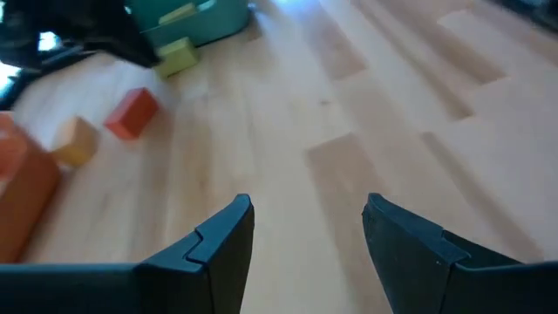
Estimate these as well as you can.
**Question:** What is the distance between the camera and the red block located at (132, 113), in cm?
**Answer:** 33.7 cm.

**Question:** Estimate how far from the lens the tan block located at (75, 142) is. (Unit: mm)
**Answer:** 331 mm.

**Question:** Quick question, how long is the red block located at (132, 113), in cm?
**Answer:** 6.6 cm.

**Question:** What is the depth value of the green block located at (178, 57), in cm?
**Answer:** 39.8 cm.

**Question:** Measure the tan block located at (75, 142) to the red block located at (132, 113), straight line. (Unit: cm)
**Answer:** 7.5 cm.

